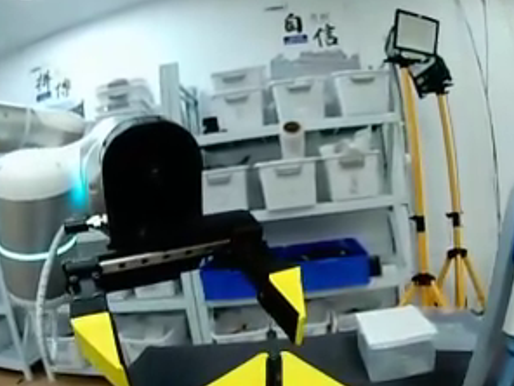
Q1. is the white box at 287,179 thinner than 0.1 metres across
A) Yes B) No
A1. B

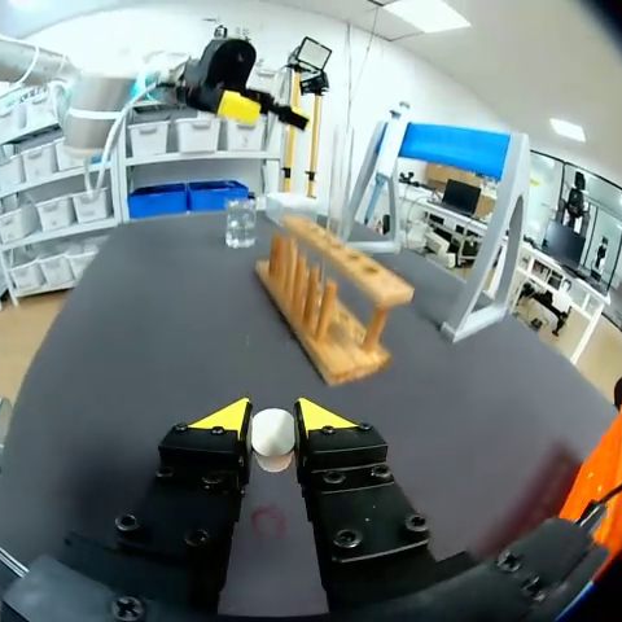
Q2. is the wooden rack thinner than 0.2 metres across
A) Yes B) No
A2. A

